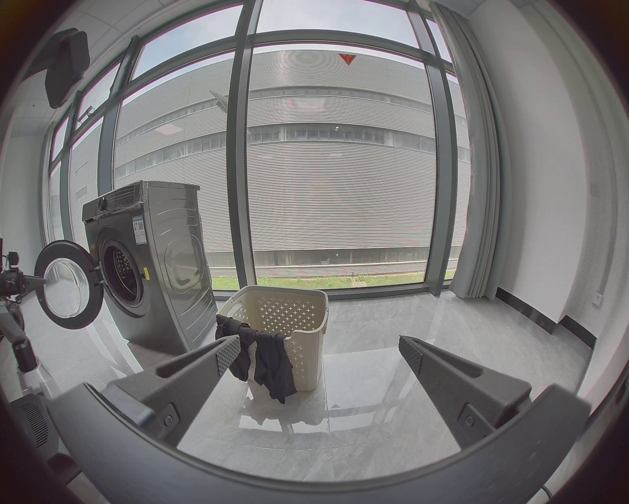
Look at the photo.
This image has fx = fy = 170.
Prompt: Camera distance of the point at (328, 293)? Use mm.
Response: about 1276 mm

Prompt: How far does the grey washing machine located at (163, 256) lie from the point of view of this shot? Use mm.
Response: about 569 mm

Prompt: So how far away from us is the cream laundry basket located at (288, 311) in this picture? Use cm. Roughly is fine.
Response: about 75 cm

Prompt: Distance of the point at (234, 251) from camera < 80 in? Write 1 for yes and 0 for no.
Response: 1

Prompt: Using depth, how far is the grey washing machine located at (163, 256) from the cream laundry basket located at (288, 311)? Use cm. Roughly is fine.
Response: about 60 cm

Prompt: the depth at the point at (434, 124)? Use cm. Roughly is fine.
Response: about 98 cm

